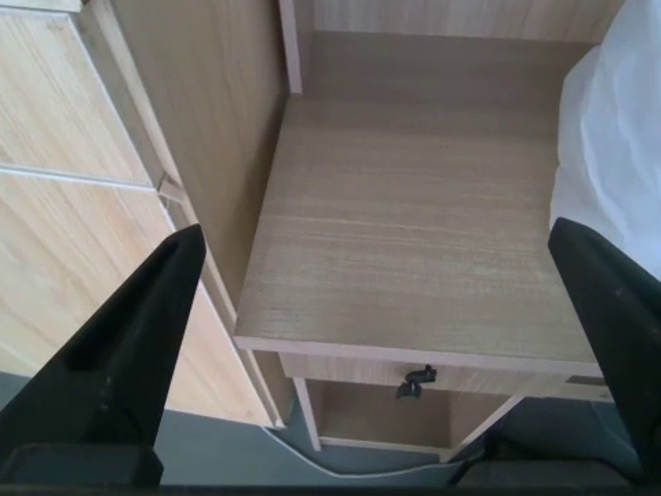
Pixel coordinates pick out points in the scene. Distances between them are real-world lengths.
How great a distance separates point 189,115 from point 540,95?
17.42 inches

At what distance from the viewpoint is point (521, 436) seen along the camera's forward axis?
1.001m

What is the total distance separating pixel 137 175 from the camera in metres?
0.323

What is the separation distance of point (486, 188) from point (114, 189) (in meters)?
0.356

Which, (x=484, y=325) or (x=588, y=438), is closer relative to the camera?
(x=484, y=325)

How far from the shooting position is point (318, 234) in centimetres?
44.3

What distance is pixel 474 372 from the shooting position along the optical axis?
1.478ft

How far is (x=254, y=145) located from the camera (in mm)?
509

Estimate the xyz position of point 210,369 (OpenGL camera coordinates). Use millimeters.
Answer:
(-179, -183, -675)

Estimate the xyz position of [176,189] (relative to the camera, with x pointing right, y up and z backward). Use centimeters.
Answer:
(-11.9, 4.5, -35.4)

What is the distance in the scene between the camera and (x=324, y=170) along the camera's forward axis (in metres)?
0.493

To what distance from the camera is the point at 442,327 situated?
1.273 feet

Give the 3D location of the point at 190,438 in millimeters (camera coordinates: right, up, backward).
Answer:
(-312, -430, -1011)

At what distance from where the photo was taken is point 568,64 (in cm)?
60.5

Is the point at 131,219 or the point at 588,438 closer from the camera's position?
the point at 131,219

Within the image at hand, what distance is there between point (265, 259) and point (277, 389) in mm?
484

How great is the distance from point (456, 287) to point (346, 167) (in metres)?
0.178

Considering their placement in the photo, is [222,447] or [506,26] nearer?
[506,26]

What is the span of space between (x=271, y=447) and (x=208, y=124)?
822mm

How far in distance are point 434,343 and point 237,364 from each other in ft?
1.118

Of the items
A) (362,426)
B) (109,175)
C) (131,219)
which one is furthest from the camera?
(362,426)

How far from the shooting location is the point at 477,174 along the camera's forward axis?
490 mm

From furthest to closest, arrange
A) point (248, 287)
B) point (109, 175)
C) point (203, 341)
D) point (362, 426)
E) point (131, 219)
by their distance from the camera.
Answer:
point (362, 426) → point (203, 341) → point (248, 287) → point (131, 219) → point (109, 175)
